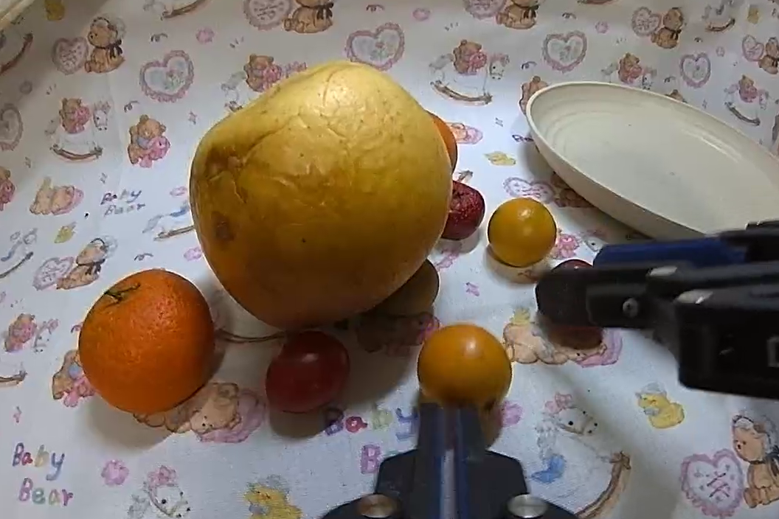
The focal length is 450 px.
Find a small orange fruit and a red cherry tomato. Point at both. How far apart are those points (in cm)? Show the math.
Small orange fruit: pixel (464, 365), depth ≈ 12.5 cm
Red cherry tomato: pixel (306, 371), depth ≈ 12.9 cm
Difference in the image plane ≈ 4.6 cm
Depth difference = 12.9 - 12.5 = 0.4 cm
Straight-line distance = √(difference in the image plane² + depth difference²) = √(4.6² + 0.4²) = 4.6 cm
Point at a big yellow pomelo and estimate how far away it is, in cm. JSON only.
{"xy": [322, 192], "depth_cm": 10.7}
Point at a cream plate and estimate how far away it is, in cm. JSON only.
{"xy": [665, 169], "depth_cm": 25.3}
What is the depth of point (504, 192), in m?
0.23
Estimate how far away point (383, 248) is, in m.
0.12
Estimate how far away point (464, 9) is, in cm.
23.8
